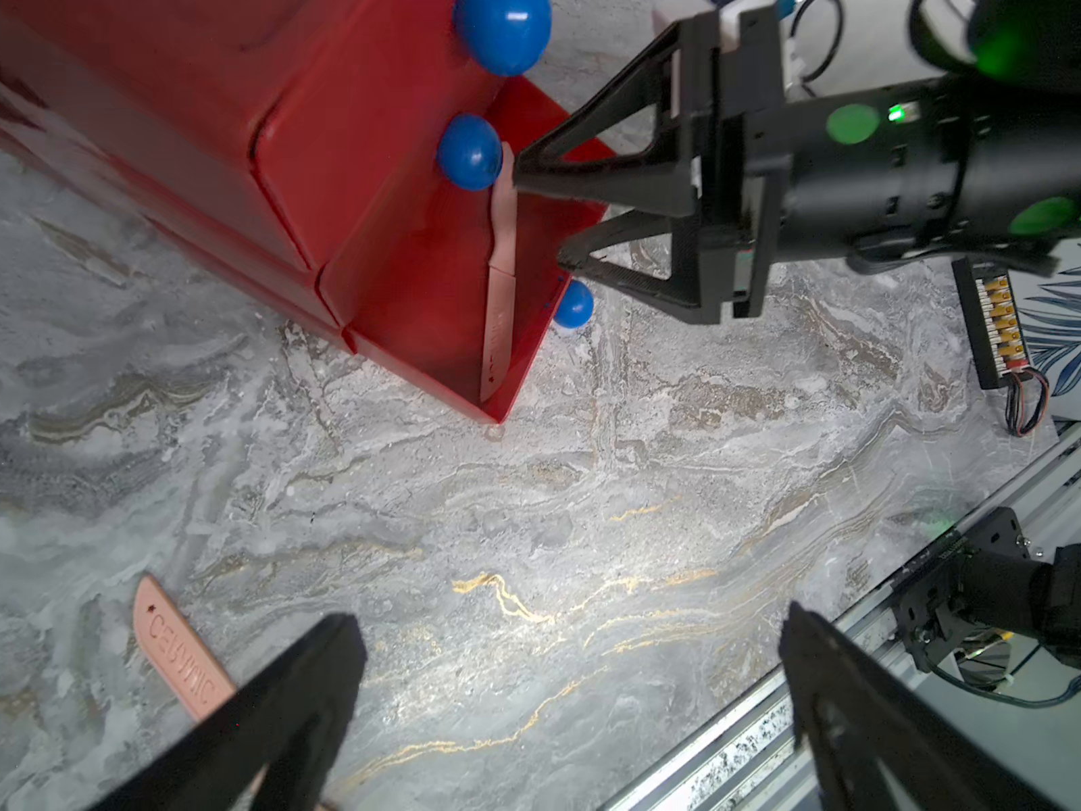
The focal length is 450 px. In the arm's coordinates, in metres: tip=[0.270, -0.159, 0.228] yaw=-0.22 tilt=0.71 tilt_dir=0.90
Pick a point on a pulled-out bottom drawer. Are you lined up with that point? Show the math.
Pulled-out bottom drawer: pixel (420, 315)
Where the gripper would land if it went straight down: (456, 520)
Offset right in the image ≈ -0.029 m
Offset up in the image ≈ 0.125 m
Image right, in the arm's axes = (cos(yaw), sin(yaw)) = (cos(-0.22), sin(-0.22)) = (0.976, -0.218)
Image up, in the arm's axes = (-sin(yaw), cos(yaw)) = (0.218, 0.976)
Move = offset right × image right + offset up × image up = -0.029 × (0.976, -0.218) + 0.125 × (0.218, 0.976) = (-0.001, 0.128) m
New position = tip + move = (0.270, -0.159) + (-0.001, 0.128) = (0.269, -0.031) m
Distance to move = √((-0.001)² + 0.128²) = 0.128 m
Lined up (within 0.02 m)? 0.128 ≥ 0.02, so no
